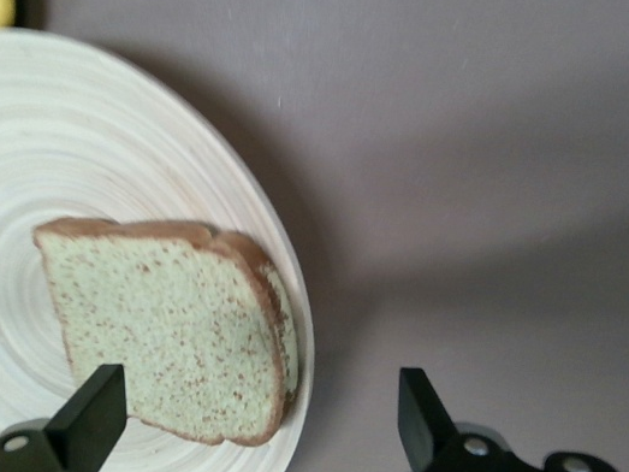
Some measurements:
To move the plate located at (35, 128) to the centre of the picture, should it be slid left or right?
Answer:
right
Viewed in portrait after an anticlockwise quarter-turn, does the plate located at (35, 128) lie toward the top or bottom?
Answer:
bottom
